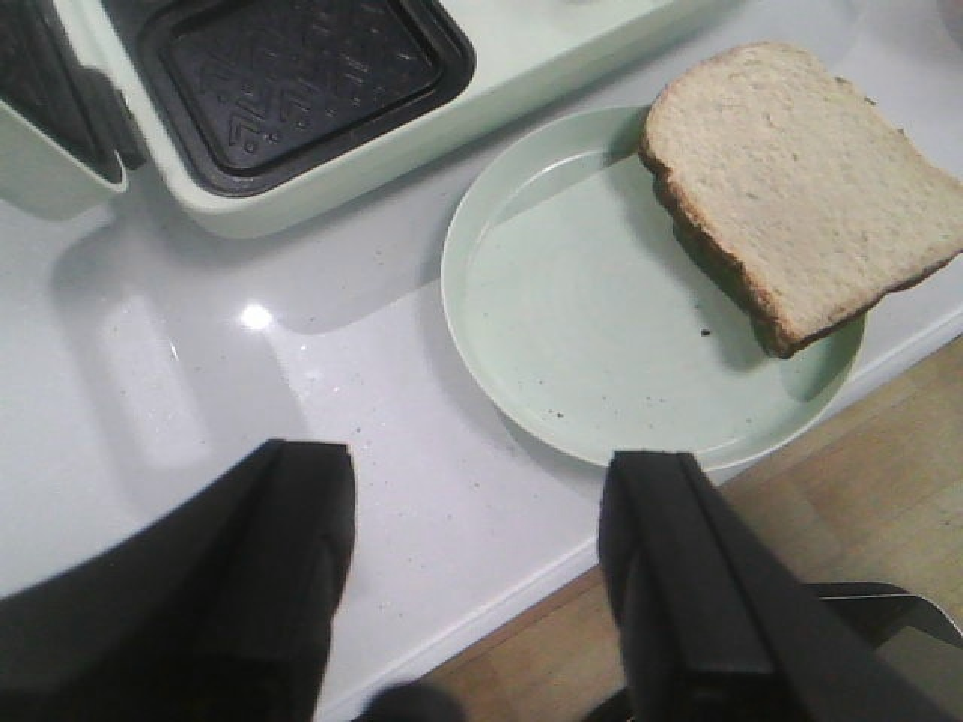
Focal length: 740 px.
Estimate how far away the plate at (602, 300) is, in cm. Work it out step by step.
Real size ≈ 17.8 cm
Edge pixels: (481, 175), (778, 445)
Apparent size = sqrt((778 - 481)^2 + (445 - 175)^2) = 401 px
Depth = focal length * real size / apparent size = 740 * 17.8 / 401 = 32.8 cm
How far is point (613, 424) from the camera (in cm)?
31.6
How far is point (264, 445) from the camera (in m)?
0.11
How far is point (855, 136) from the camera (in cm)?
33.1
